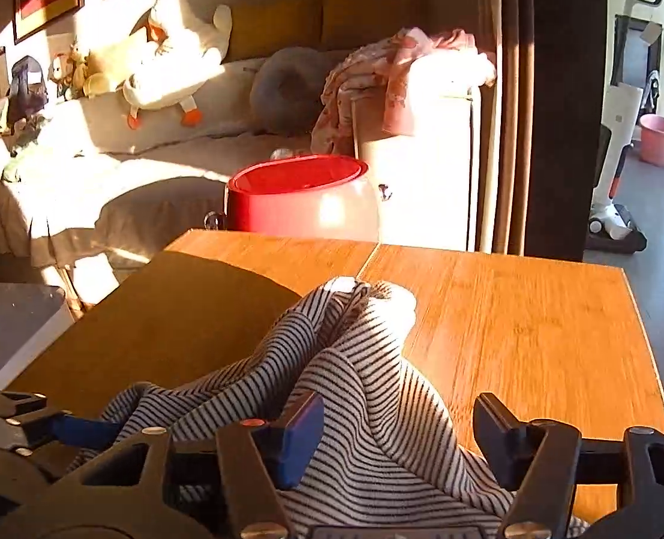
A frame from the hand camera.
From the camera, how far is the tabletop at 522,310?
Looks like 36.3 cm.
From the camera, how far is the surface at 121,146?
Looks like 178.5 cm.
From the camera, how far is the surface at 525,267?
Looks like 42.6 cm.
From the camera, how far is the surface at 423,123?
Looks like 79.3 cm.
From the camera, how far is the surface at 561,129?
Looks like 116.1 cm.
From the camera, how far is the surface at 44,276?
Looks like 141.6 cm.
